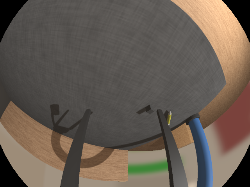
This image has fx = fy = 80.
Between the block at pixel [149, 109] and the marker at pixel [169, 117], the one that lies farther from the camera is the marker.
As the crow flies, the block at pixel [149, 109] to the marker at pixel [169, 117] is 12 cm.
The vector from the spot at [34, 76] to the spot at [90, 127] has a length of 37 cm.
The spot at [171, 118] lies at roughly 32 cm from the camera.
